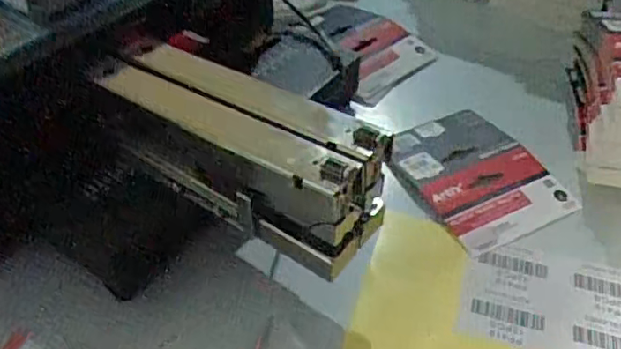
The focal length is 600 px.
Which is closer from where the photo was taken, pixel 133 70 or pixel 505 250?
pixel 133 70

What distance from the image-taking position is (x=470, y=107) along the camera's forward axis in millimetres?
507

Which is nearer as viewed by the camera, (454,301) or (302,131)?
(302,131)

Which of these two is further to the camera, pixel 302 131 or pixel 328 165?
pixel 302 131

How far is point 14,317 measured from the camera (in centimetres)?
34.7

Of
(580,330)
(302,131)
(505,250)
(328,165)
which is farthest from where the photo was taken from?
(505,250)

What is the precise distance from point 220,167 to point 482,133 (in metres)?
0.236

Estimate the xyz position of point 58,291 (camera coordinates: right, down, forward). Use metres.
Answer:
(-0.152, 0.071, 0.361)

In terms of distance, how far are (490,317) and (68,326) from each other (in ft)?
0.826

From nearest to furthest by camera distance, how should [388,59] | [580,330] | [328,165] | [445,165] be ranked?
1. [328,165]
2. [580,330]
3. [445,165]
4. [388,59]

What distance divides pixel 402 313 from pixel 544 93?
26.2cm

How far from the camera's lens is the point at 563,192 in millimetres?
434

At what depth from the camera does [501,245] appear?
1.311 feet

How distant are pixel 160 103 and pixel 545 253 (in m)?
0.266

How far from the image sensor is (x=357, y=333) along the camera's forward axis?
35.0cm

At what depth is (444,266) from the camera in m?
0.388

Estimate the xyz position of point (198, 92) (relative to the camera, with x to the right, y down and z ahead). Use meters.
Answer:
(-0.065, -0.047, 0.345)

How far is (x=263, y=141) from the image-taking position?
30.3cm

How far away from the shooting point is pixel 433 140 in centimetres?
47.3

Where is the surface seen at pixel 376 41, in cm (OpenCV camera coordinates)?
(6.0, -12.2, 54.8)

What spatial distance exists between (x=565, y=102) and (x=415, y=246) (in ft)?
0.687

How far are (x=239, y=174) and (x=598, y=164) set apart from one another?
0.846 ft

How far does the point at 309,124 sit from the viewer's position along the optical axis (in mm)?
313
